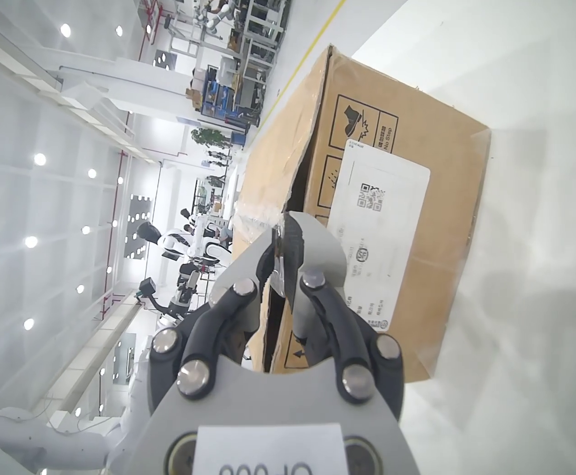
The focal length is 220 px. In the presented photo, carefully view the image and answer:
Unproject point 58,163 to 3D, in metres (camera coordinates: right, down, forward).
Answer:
(-5.209, -1.670, 4.385)

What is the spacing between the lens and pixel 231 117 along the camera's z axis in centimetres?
511.4

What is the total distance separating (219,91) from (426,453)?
610.9 centimetres

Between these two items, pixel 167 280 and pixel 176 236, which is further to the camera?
pixel 167 280

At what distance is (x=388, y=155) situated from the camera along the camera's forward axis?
5.91 inches

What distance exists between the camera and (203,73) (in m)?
4.72

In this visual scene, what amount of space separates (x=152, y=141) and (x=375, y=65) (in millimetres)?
7960

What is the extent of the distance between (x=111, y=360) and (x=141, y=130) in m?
6.95

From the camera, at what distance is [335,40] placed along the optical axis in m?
1.83

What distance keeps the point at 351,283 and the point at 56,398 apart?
7824mm

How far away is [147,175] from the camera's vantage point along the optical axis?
22.161 feet

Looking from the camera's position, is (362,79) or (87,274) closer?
(362,79)

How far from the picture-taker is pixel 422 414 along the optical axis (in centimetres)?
19.9

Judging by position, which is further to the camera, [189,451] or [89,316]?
[89,316]

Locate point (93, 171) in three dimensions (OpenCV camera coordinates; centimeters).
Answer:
(-534.2, -180.3, 549.7)

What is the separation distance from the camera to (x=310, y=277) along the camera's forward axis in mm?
87

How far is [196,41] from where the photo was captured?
416.7cm
